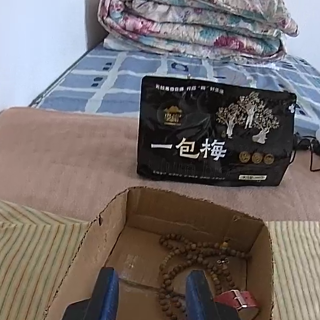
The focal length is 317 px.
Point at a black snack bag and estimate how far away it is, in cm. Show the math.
Pixel: (215, 131)
Opposite edges: (210, 184), (221, 83)
Apparent size = sqrt((221 - 210)^2 + (184 - 83)^2) = 102 px
Actual size: about 15.0 cm
Depth = focal length * actual size / apparent size = 317 * 15.0 / 102 = 46.6 cm
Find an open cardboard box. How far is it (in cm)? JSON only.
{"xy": [266, 254], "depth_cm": 30.3}
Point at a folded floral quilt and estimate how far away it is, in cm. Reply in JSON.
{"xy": [194, 16], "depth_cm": 99.5}
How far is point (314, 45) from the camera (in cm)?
140.1
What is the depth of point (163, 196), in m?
0.349
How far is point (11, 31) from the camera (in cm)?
53.9
